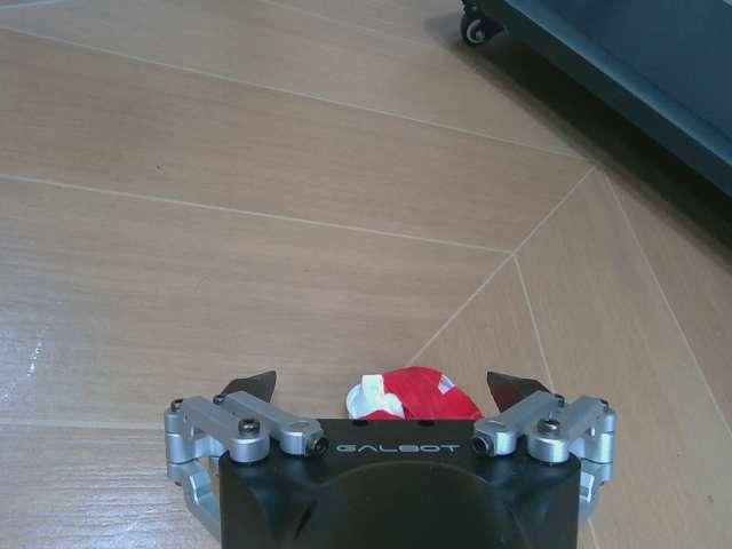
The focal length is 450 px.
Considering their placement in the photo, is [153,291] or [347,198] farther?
[347,198]

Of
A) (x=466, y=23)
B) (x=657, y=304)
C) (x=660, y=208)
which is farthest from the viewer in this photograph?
(x=466, y=23)

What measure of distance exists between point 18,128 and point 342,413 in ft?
0.89

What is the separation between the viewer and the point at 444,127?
42.2cm

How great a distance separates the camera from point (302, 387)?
0.25 m

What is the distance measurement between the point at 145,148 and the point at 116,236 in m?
0.08

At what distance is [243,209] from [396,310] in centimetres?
12.3

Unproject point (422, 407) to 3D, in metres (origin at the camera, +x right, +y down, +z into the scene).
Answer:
(0.030, 0.064, 0.219)

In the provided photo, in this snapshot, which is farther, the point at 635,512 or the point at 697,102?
the point at 697,102

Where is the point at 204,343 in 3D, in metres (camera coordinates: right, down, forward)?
(-0.086, 0.036, 0.244)

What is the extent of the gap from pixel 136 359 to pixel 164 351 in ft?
0.04

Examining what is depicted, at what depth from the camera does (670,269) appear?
403mm

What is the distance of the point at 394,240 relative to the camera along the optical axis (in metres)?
0.33

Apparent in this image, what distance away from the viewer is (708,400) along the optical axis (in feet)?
1.08

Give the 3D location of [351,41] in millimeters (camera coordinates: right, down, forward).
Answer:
(-10, -243, 458)

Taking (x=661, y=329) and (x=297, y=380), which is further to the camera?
(x=661, y=329)

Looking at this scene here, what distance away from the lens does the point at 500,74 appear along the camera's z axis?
1.675 feet

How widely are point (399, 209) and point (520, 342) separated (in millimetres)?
131

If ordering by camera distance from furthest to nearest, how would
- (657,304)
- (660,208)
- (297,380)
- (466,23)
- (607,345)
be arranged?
(466,23) > (660,208) > (657,304) > (607,345) > (297,380)

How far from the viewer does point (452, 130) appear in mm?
423

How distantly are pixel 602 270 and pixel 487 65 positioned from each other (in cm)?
28.2

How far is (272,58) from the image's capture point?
1.322 ft

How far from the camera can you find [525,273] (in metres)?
0.35
